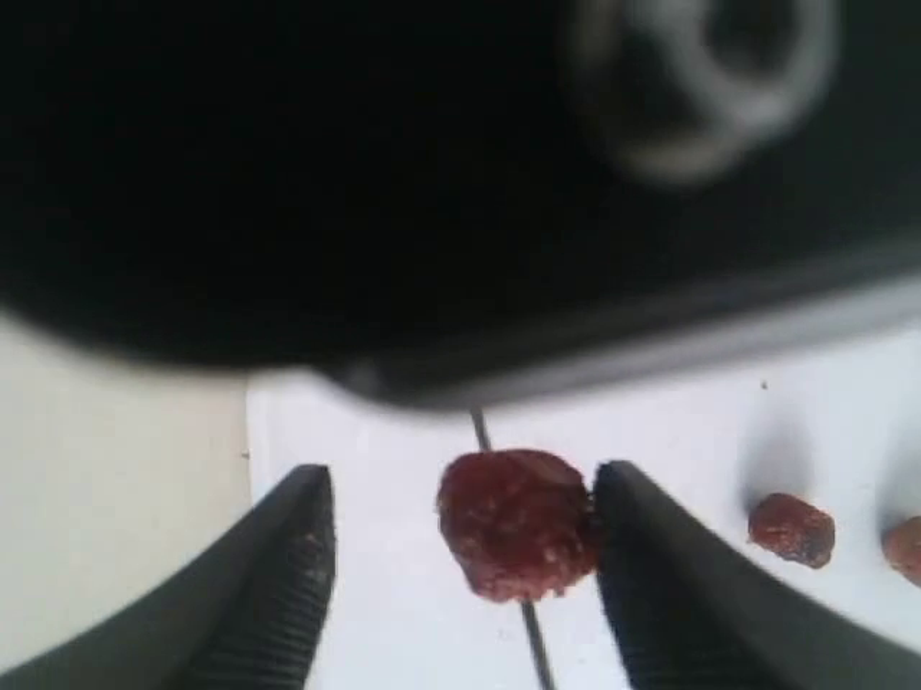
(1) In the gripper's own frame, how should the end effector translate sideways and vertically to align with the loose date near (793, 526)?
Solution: Right by 11.3 cm and down by 7.7 cm
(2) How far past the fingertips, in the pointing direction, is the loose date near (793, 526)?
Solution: ~10.0 cm
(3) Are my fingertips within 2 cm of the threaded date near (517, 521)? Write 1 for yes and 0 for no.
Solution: 1
